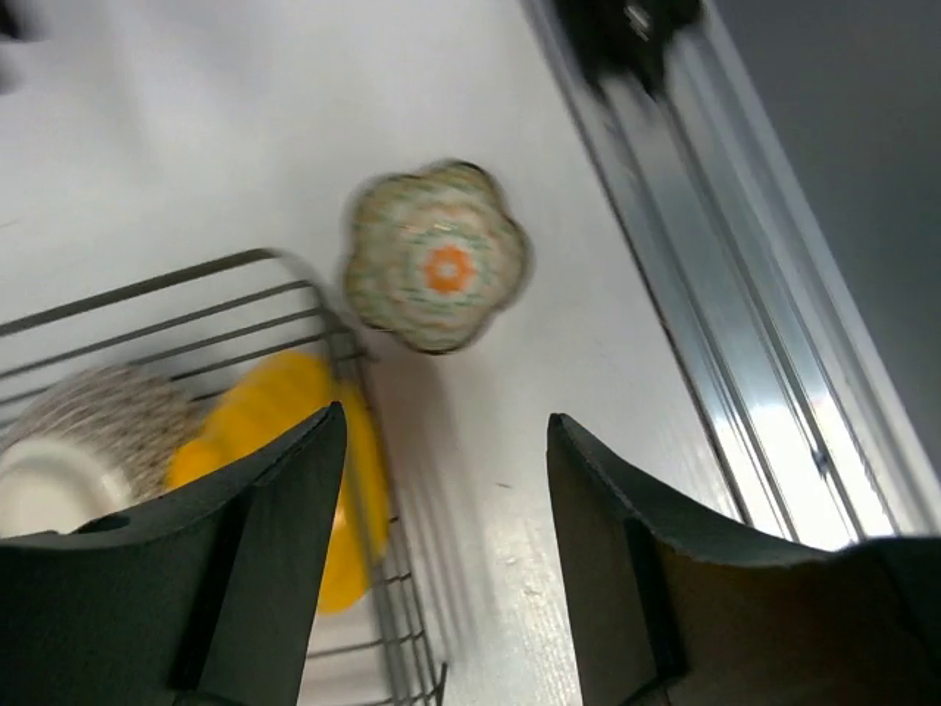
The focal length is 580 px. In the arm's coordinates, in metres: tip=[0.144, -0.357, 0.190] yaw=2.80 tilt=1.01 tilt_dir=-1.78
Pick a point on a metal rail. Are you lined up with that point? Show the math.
Metal rail: at (735, 294)
Where the gripper would land if it went straight down: (525, 424)
Error right in the picture ≈ 0.112 m
Error up in the picture ≈ 0.070 m
Picture right, in the arm's axes = (cos(yaw), sin(yaw)) = (cos(2.80), sin(2.80)) = (-0.942, 0.335)
Picture up, in the arm's axes = (-sin(yaw), cos(yaw)) = (-0.335, -0.942)
Move = error right * picture right + error up * picture up = 0.112 * (-0.942, 0.335) + 0.070 * (-0.335, -0.942) = (-0.129, -0.028) m
New position = tip + move = (0.144, -0.357) + (-0.129, -0.028) = (0.015, -0.385) m
Length of the move = sqrt((-0.129)^2 + (-0.028)^2) = 0.132 m
Lined up (within 0.02 m)? 0.132 >= 0.02, so no
